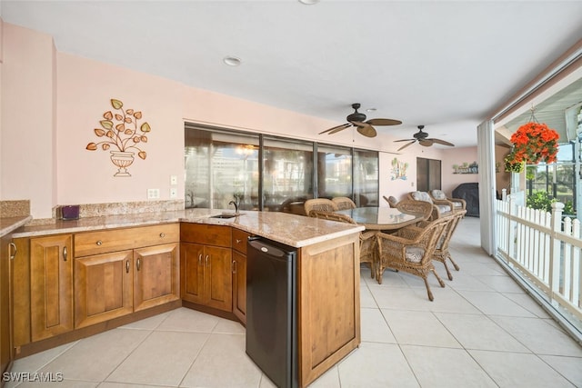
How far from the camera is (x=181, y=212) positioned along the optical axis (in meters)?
2.72

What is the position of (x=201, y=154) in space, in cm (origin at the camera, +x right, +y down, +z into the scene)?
(-121, -53, 316)

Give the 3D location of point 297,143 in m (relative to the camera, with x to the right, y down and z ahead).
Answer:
(0.12, -0.92, 4.25)

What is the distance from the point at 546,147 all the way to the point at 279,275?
3134 millimetres

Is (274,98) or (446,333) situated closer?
(446,333)

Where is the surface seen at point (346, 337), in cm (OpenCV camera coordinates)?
(39, 101, 165)

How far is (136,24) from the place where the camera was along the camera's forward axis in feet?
5.91

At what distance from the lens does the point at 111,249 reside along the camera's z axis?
1952mm

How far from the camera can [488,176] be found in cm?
394

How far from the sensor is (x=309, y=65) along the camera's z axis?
2.42 metres

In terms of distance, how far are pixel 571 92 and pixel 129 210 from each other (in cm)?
569

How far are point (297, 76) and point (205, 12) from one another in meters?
1.23

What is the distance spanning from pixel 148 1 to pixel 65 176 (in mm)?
1740

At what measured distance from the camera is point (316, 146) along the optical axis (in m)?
4.49

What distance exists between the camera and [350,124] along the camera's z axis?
3.60 m

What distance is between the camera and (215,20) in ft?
5.74

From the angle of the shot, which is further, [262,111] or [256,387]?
[262,111]

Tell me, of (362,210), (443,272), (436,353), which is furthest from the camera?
(362,210)

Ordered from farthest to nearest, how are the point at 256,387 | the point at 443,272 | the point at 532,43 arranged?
the point at 443,272 > the point at 532,43 > the point at 256,387

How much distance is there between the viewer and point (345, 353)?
5.35ft

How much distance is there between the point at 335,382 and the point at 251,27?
255 cm

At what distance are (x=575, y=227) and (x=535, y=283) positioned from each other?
1048 millimetres
